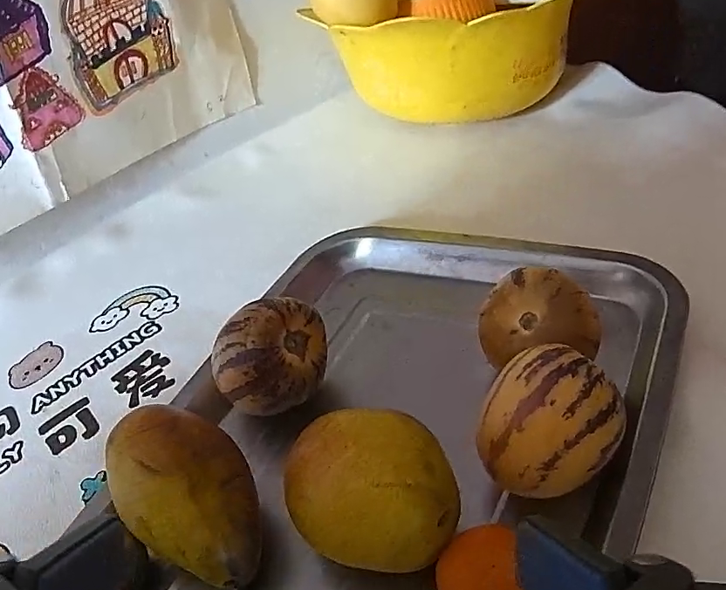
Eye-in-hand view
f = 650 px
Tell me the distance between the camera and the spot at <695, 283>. 29.8 cm.
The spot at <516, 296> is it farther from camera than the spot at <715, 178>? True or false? false
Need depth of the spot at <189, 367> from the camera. Approximately 32.3 cm.
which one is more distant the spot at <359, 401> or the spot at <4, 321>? That's the spot at <4, 321>.
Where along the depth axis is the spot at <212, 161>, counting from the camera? Roughly 51.2 cm from the viewpoint.
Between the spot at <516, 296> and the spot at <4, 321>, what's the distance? I'd say 33.8 cm.
